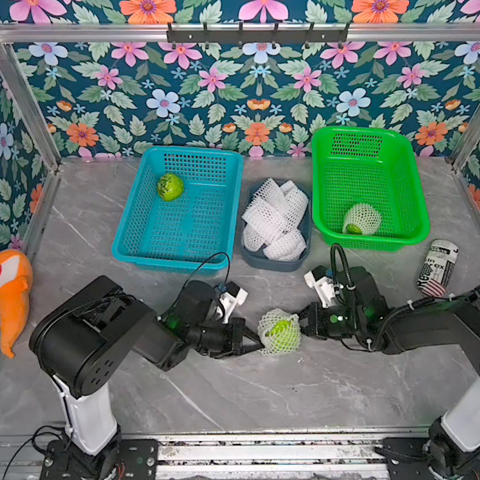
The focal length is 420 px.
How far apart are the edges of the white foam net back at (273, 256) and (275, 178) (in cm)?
19.7
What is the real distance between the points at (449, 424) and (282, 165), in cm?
74.9
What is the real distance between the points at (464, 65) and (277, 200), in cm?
56.0
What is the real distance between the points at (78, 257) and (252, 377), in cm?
49.8
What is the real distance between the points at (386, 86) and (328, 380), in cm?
72.2
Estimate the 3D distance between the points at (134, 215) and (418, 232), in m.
0.664
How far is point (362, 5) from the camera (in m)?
0.918
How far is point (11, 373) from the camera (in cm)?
86.4
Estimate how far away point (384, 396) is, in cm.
82.4
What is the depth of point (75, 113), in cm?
113.6
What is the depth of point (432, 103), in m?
1.120
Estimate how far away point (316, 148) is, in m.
1.146
